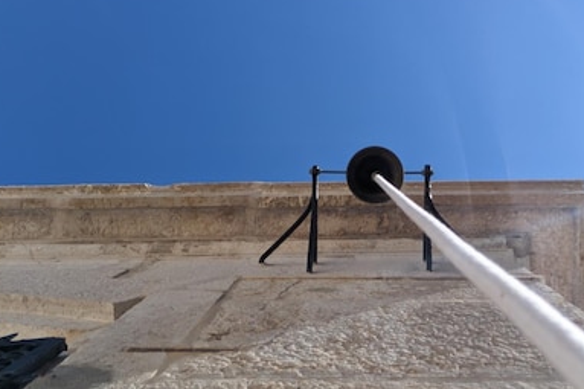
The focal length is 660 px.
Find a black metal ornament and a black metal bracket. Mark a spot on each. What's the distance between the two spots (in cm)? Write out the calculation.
Black metal ornament: pixel (368, 170), depth ≈ 288.0 cm
Black metal bracket: pixel (314, 214), depth ≈ 294.4 cm
Difference in the image plane ≈ 30.8 cm
Depth difference = 294.4 − 288.0 = 6.4 cm
Distance = √(difference in the image plane² + depth difference²) = √(30.8² + 6.4²) = 31.5 cm
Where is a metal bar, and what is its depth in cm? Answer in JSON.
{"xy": [313, 221], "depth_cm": 291.7}
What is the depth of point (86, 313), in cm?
262.6
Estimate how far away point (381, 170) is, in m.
2.88
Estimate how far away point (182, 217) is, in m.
3.80
